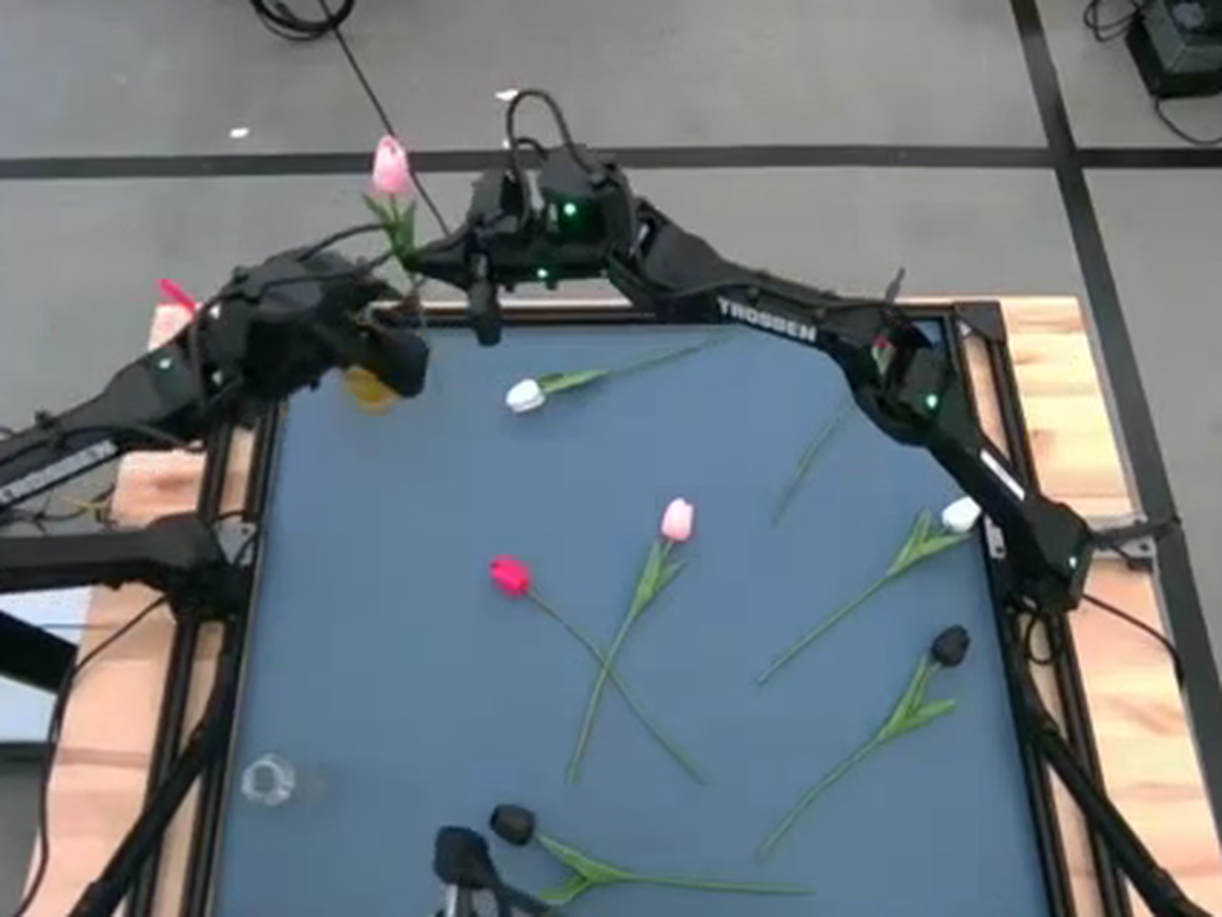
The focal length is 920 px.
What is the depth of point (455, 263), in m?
0.850
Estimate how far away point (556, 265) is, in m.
0.848
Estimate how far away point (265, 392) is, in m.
0.764
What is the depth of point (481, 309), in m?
0.803
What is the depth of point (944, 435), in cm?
81.1
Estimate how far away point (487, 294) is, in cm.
80.9
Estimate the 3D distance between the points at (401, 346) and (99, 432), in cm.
24.8
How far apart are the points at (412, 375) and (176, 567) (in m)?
0.310
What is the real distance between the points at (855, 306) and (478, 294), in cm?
32.7
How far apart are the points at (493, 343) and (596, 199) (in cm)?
16.3
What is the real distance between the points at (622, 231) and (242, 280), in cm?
31.9
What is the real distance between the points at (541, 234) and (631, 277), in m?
0.099
